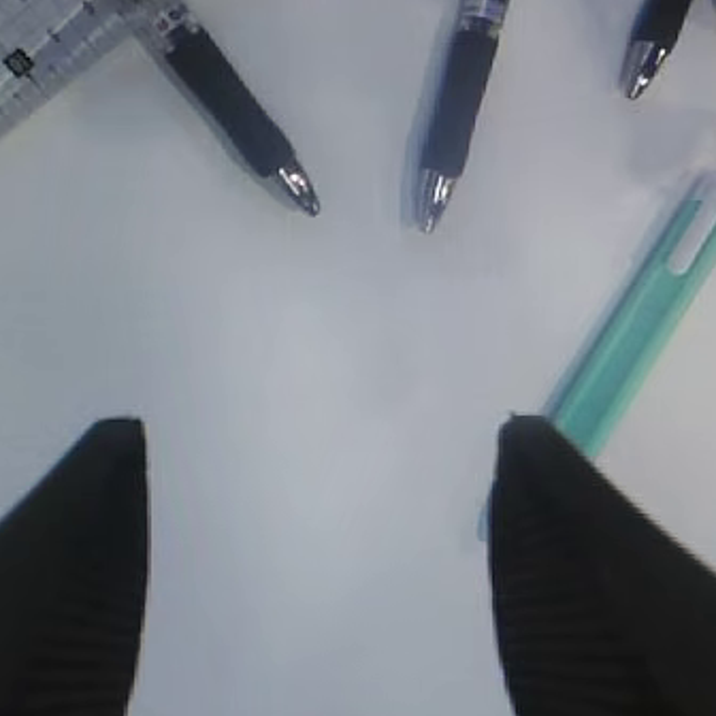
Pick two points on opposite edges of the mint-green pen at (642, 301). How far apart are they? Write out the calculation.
Real span ~ 1.7 cm
Edges: (625, 290), (676, 324)
Span in the image = sqrt((676 - 625)**2 + (324 - 290)**2) = 61 px
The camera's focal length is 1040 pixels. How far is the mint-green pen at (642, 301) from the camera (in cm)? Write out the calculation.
Depth = focal length * real span / span in the image = 1040 * 1.7 / 61 = 29.0 cm
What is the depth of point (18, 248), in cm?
24.1
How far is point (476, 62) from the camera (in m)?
0.277
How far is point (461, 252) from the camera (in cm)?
28.6
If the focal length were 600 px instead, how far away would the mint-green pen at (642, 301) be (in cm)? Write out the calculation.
Depth = focal length * real span / span in the image = 600 * 1.7 / 61 = 16.7 cm
